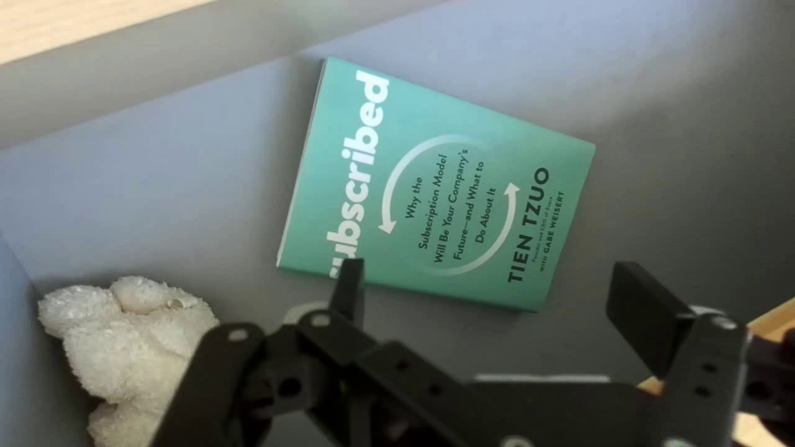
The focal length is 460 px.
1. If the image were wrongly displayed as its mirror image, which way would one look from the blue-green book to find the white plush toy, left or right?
right
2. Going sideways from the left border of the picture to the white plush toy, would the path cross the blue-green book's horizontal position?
no
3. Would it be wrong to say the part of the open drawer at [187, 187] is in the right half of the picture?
yes
